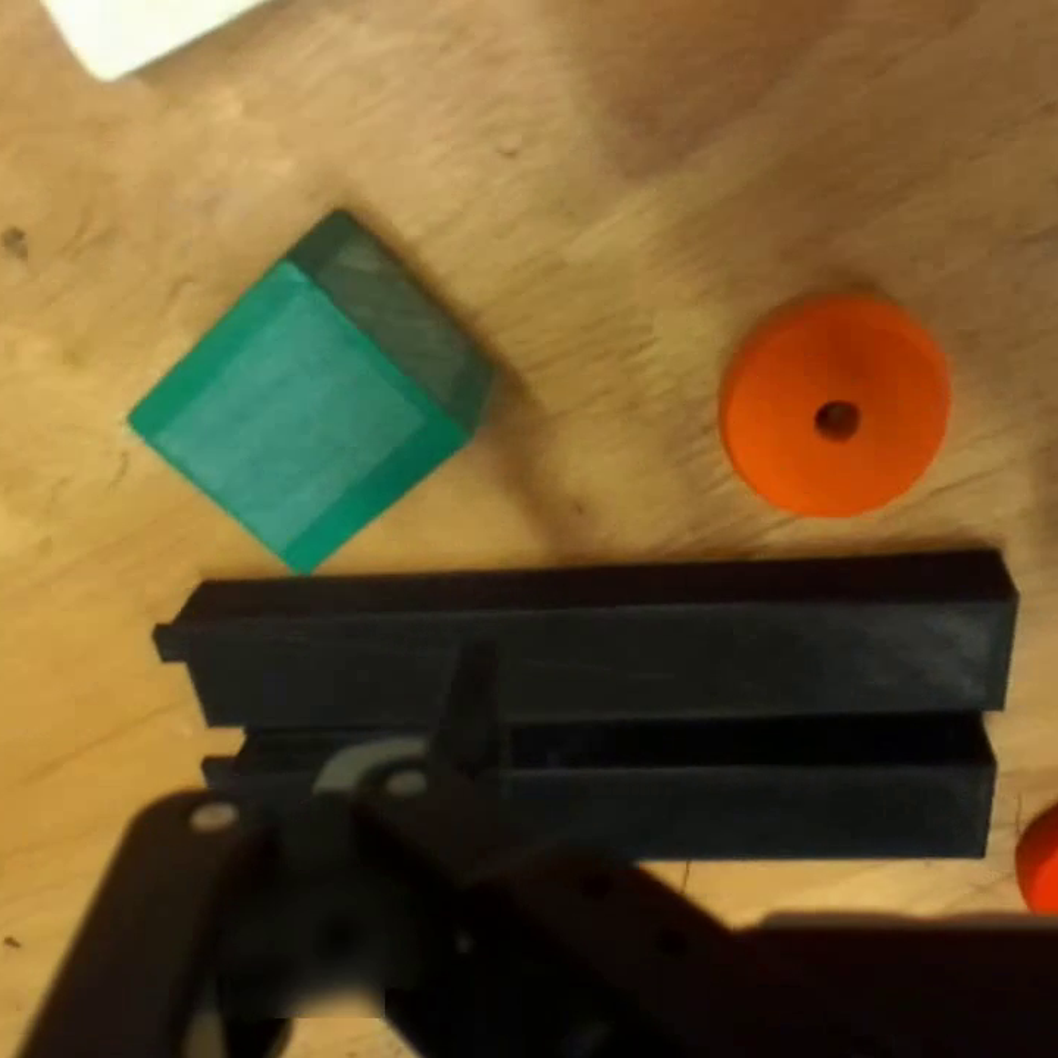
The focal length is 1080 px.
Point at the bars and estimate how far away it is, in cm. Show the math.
Pixel: (754, 654)
Opposite edges: (200, 707), (1004, 703)
Size in the image = sqrt((1004 - 200)**2 + (707 - 703)**2) = 804 px
Actual size ~ 14.6 cm
Depth = focal length * actual size / size in the image = 1080 * 14.6 / 804 = 19.6 cm
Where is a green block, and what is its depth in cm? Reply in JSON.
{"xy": [313, 397], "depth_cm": 15.4}
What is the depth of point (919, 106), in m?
0.153
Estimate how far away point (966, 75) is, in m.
0.150
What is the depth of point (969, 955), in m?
0.092
